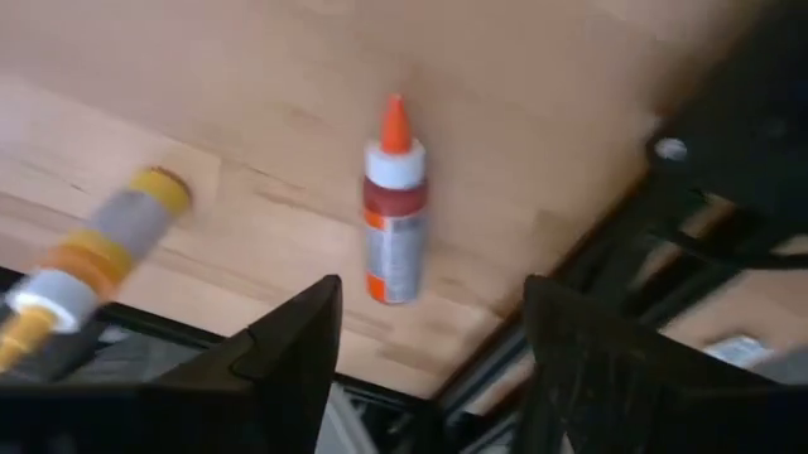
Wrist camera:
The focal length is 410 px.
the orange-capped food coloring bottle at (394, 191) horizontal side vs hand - left
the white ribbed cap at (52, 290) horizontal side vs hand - left
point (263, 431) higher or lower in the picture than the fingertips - lower
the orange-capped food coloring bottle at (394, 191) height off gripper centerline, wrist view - 0.005 metres up
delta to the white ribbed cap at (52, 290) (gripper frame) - 0.166 metres left, 0.034 metres down, 0.061 metres forward
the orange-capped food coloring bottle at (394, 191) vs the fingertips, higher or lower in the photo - higher
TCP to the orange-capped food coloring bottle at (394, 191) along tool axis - 0.086 metres
